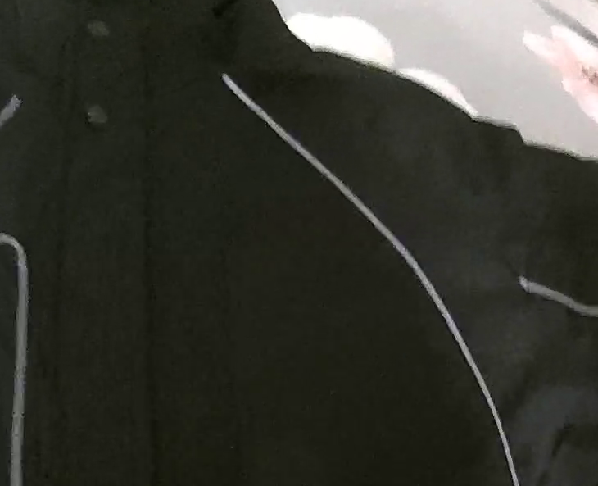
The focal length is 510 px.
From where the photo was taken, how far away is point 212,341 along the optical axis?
194 millimetres

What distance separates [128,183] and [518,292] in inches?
7.43

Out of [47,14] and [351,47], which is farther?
[351,47]

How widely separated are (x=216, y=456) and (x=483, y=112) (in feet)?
0.977

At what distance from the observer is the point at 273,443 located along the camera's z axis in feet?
0.587

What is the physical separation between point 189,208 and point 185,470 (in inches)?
4.39

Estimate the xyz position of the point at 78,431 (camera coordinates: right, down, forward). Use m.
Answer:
(-0.082, 0.067, 0.165)

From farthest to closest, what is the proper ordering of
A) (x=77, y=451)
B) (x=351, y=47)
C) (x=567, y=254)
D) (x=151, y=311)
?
(x=351, y=47) > (x=567, y=254) > (x=151, y=311) > (x=77, y=451)

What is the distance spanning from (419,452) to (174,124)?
18.6 centimetres

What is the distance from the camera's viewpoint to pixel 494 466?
19.0cm

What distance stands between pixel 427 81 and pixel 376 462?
26.8 cm

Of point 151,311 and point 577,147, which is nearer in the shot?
point 151,311

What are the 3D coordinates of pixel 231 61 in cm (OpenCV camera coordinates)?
(-3.4, -10.4, 27.0)

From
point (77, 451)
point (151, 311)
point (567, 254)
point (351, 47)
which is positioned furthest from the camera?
point (351, 47)

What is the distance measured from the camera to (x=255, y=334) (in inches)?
7.82

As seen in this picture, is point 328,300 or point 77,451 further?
point 328,300

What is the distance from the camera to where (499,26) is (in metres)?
0.446

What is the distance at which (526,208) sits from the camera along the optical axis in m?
0.258

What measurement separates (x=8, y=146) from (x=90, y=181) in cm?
5.2

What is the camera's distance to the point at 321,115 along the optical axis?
10.42 inches

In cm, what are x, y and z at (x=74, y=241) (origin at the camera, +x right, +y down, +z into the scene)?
(-9.5, -0.4, 20.3)

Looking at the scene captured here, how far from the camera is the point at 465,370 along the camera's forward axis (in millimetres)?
207

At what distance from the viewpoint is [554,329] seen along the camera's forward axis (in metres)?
0.223
